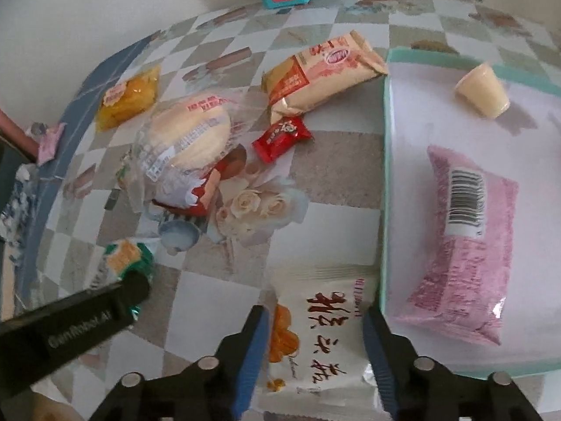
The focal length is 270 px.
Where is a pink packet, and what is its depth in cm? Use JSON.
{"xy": [460, 297], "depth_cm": 10.8}
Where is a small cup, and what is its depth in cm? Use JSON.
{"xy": [479, 86], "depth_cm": 14.6}
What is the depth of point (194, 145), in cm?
14.2
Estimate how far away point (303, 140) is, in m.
0.193
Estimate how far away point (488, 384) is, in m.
0.063
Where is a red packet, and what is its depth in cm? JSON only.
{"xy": [287, 131], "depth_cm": 18.0}
